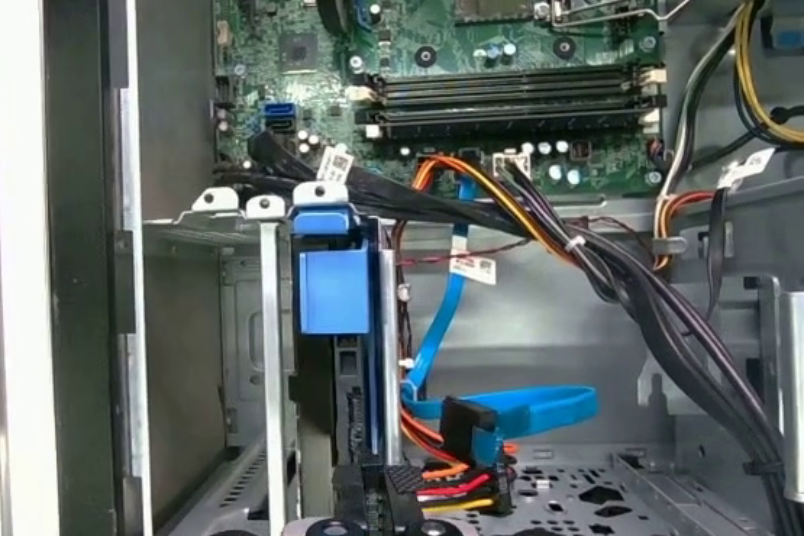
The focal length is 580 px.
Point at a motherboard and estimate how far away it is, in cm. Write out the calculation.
Pixel: (396, 41)
Edges: (216, 56), (661, 56)
Size in the image = 661 - 216 = 445 px
Real size ≈ 24.4 cm
Distance from the camera = focal length · real size / size in the image = 580 · 24.4 / 445 = 31.8 cm
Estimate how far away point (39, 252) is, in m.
0.361
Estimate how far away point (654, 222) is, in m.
0.309
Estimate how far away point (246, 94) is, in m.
0.328
